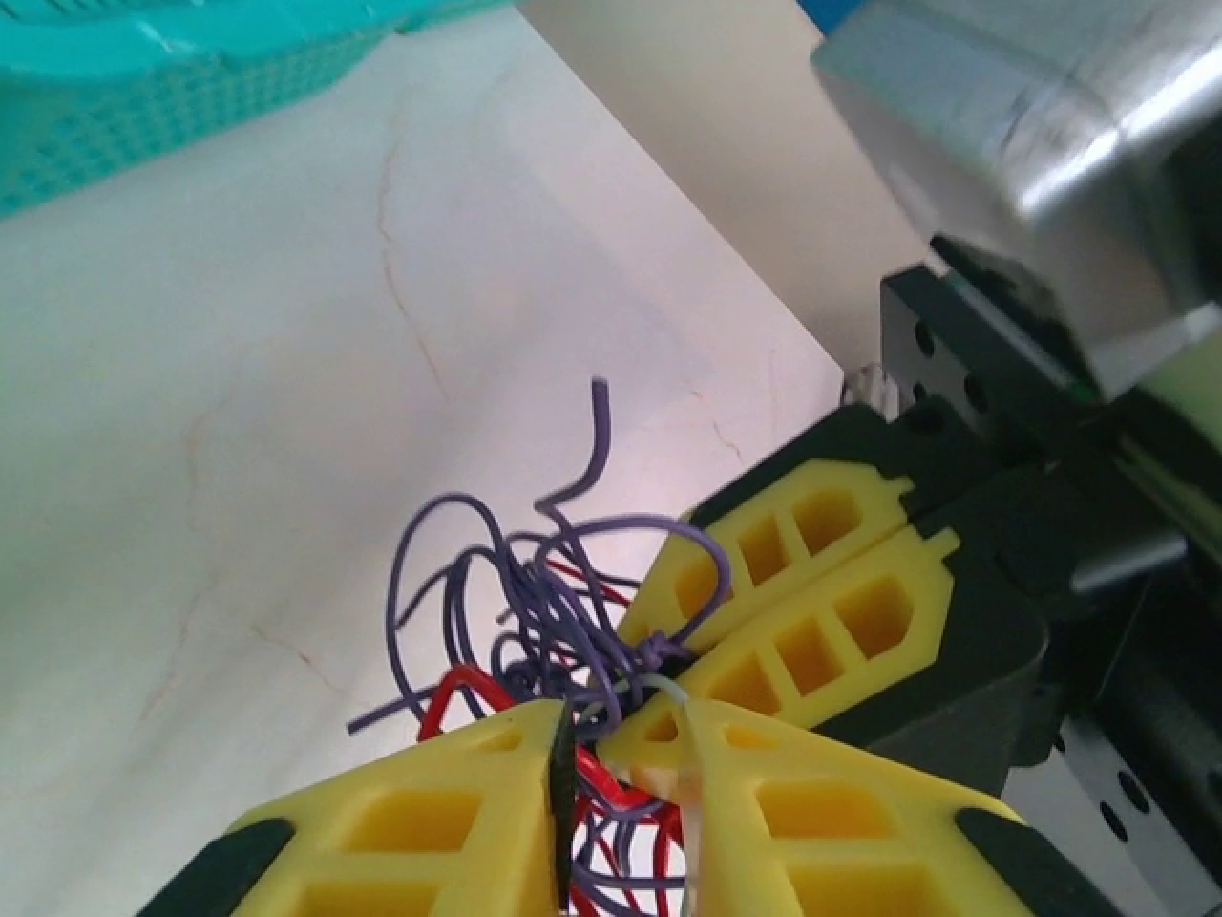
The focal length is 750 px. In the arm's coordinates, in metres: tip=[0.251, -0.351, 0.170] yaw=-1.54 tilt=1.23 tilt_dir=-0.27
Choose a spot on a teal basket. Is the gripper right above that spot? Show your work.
Teal basket: at (111, 85)
Going straight down, the gripper lands at: (239, 892)
Error right in the picture: about -0.095 m
Error up in the picture: about 0.119 m
Picture right, in the arm's axes = (cos(yaw), sin(yaw)) = (cos(-1.54), sin(-1.54)) = (0.031, -1.000)
Picture up, in the arm's axes = (-sin(yaw), cos(yaw)) = (1.000, 0.031)
Move = error right * picture right + error up * picture up = -0.095 * (0.031, -1.000) + 0.119 * (1.000, 0.031) = (0.116, 0.099) m
New position = tip + move = (0.251, -0.351) + (0.116, 0.099) = (0.367, -0.252) m
Distance to move = sqrt(0.116^2 + 0.099^2) = 0.153 m
Lined up (within 0.02 m)? 0.153 >= 0.02, so no
